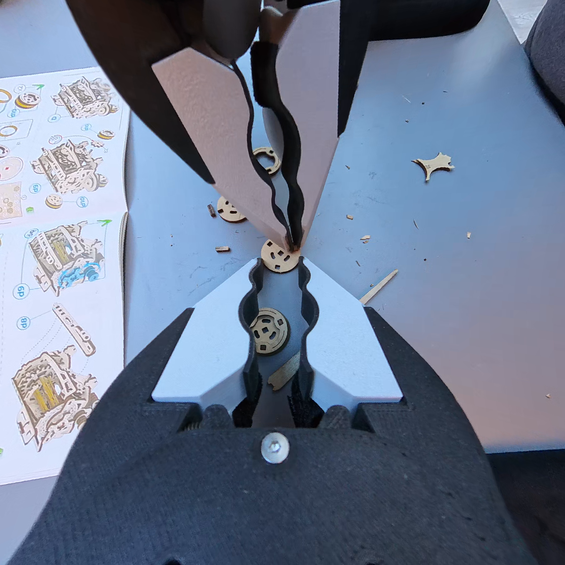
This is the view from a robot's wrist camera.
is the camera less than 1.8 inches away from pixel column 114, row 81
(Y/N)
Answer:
N.
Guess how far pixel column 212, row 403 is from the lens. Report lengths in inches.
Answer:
2.6
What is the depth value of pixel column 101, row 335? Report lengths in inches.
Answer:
5.6
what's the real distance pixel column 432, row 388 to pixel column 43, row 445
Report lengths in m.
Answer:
0.190
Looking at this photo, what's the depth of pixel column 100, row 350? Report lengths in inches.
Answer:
5.5
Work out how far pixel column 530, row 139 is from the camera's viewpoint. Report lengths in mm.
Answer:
180
